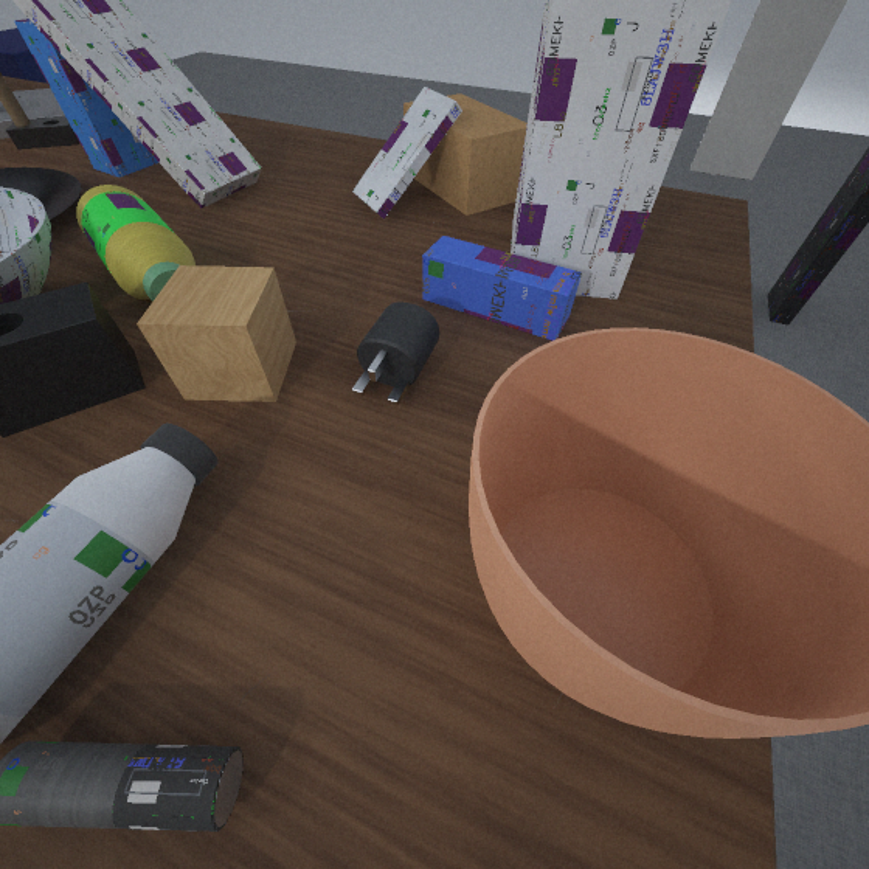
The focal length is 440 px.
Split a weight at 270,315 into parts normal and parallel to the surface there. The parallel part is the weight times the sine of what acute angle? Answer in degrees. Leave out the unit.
90
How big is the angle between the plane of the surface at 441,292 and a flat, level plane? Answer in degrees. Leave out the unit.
90
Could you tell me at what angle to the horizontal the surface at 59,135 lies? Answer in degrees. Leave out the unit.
90
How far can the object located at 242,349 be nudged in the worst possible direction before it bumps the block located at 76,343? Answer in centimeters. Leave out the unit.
3
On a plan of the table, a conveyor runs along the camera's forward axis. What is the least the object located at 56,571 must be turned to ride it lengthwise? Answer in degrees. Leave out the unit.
22
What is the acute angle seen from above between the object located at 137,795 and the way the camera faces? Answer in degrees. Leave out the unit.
89
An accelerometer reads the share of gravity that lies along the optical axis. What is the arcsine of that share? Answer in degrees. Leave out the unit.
51
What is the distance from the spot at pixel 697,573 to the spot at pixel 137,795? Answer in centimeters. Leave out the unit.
22
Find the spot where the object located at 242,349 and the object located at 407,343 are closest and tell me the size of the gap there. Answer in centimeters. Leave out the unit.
5
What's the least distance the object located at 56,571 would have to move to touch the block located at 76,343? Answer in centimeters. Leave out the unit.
7
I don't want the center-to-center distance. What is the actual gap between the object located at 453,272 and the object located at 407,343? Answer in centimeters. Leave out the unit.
5
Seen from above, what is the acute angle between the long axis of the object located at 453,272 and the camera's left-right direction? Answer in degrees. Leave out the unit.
28
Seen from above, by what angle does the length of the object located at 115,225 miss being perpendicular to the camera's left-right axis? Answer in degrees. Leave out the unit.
40
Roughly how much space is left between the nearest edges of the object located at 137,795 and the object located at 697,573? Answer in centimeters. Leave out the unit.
10
